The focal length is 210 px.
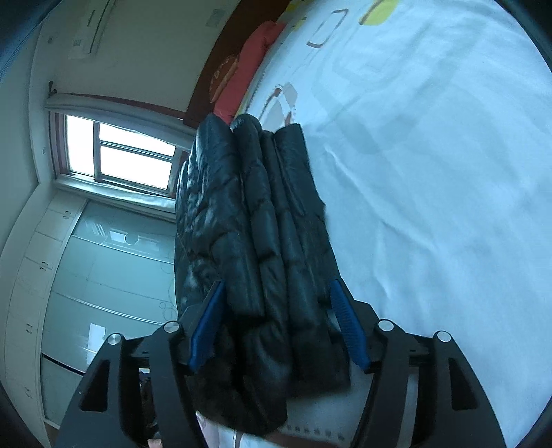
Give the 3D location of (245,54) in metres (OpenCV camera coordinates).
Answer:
(-0.188, -1.019, 0.878)

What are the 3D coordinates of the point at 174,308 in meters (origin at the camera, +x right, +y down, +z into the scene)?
(-1.039, 0.769, 1.844)

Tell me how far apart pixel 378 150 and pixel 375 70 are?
88 mm

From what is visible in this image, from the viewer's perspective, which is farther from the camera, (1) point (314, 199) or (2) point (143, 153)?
(2) point (143, 153)

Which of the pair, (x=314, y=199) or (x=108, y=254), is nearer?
(x=314, y=199)

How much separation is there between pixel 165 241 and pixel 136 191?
2.404 ft

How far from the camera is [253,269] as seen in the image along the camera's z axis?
0.120 m

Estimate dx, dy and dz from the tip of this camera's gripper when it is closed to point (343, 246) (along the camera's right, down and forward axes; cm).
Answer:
(4.0, -2.7, 0.0)

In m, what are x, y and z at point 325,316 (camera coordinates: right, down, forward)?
(0.027, 0.049, 0.112)

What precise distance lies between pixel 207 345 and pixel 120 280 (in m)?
2.257

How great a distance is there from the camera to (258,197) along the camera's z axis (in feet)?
0.474

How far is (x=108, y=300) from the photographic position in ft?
4.763

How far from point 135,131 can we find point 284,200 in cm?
197.9

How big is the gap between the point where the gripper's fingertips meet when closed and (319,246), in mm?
38

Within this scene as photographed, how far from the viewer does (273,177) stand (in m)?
0.162

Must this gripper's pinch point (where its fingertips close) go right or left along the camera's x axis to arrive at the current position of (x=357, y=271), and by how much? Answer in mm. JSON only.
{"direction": "right", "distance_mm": 45}

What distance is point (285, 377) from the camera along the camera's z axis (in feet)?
0.308

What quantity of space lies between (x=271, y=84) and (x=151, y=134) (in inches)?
60.74

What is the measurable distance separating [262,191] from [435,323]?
5.22 inches

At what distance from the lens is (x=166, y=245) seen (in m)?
2.217

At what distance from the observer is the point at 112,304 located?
1466mm

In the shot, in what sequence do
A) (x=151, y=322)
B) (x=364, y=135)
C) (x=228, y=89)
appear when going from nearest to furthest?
(x=364, y=135), (x=228, y=89), (x=151, y=322)

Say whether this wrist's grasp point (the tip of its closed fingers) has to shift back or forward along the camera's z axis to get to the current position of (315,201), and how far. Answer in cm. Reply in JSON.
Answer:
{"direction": "forward", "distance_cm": 2.7}

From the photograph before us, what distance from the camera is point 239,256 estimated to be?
12.0cm

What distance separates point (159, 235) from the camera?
88.30 inches

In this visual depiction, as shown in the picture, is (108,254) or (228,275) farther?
(108,254)

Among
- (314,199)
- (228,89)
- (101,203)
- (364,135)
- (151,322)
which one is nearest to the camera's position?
(364,135)
